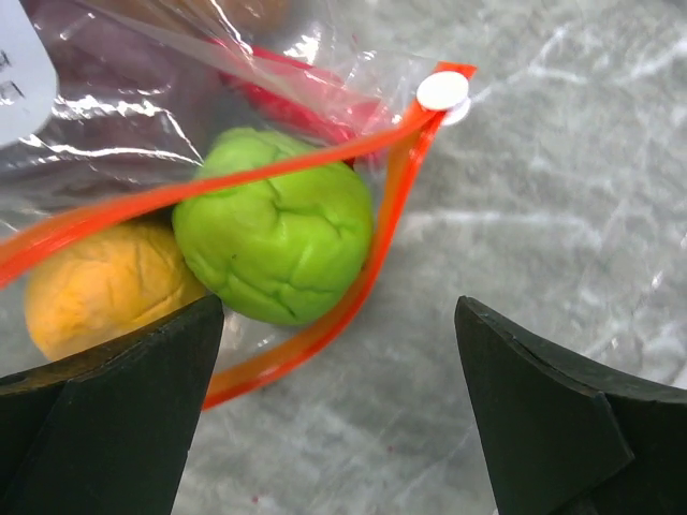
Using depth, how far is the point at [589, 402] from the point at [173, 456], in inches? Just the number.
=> 4.0
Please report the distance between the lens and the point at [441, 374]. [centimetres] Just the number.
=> 19.9
